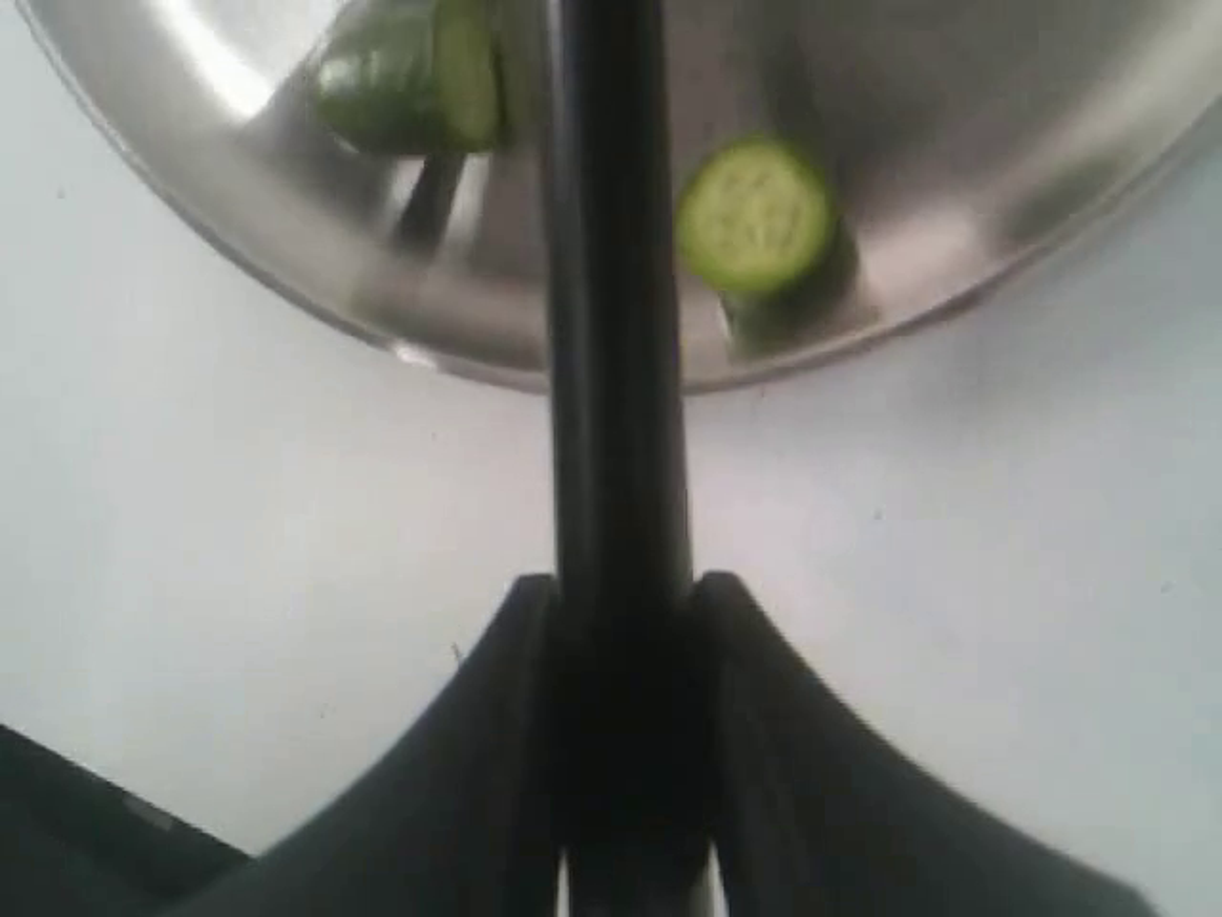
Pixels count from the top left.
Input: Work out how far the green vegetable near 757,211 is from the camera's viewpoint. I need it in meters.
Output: 0.157 meters, roughly.
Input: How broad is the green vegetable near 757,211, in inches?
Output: Somewhere near 1.0 inches.
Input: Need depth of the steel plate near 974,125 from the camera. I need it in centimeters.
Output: It's 15.8 centimeters away.
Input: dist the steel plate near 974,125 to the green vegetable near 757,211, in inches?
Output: About 1.5 inches apart.
